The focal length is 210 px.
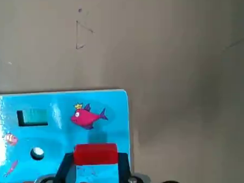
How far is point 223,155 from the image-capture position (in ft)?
0.632

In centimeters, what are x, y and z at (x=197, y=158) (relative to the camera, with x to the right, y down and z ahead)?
(6.7, 6.0, 19.2)

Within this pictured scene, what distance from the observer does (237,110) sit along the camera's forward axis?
185 mm

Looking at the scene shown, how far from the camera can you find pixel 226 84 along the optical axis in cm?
18.0

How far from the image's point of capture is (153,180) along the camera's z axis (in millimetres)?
194

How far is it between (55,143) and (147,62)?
0.104 m

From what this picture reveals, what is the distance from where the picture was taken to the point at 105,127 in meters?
0.177

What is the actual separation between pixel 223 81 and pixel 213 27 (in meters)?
0.045

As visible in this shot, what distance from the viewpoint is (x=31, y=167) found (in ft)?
0.593

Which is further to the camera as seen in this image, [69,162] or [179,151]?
[179,151]

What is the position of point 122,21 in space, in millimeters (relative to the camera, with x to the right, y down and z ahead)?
(0, -55, 164)

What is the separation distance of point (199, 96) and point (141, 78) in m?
0.052

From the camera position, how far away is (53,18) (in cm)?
16.1

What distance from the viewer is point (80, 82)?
172 mm

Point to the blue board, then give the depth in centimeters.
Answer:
(33, 120), 17.4 centimeters

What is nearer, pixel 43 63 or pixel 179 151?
pixel 43 63

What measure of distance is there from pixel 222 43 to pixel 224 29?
0.036 ft

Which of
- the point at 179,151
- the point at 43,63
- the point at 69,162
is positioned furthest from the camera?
the point at 179,151
